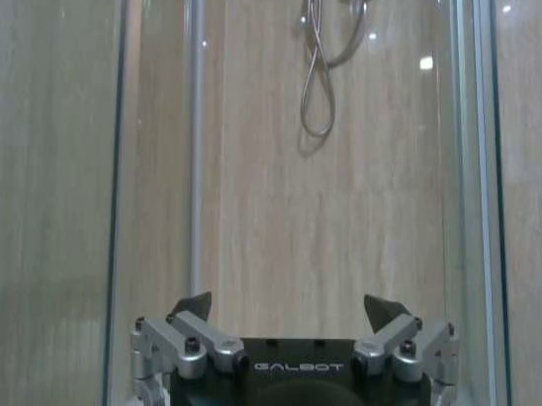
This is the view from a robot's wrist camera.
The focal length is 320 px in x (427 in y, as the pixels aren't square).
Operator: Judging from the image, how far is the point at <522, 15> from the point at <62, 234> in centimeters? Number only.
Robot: 134.7
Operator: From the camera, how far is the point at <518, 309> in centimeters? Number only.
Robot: 91.9
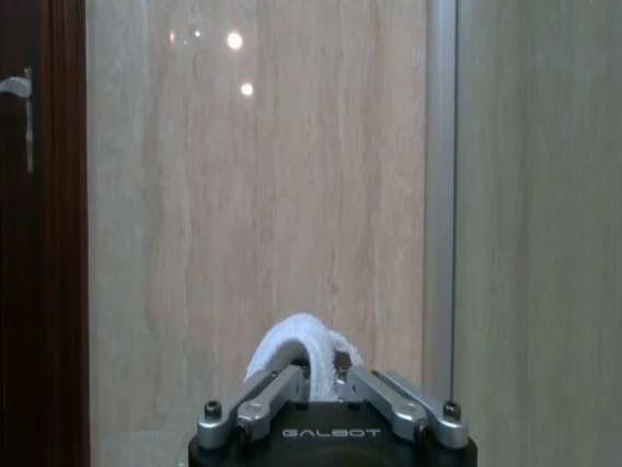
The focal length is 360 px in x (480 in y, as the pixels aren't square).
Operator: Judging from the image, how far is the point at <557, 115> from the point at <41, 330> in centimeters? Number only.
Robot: 83.9
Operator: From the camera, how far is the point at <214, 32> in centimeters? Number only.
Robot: 53.5
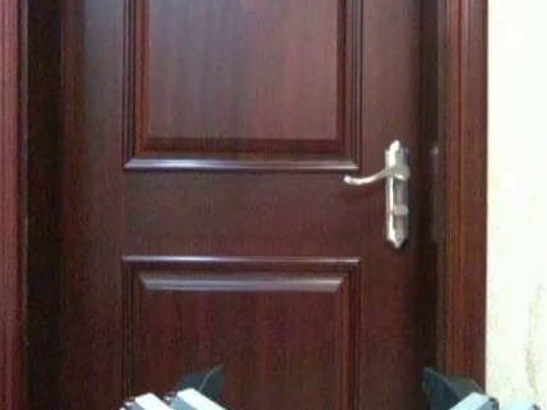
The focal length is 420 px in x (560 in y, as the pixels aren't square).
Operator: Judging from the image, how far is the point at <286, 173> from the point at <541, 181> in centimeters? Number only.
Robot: 44.7
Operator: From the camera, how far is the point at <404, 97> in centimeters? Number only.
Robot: 81.1
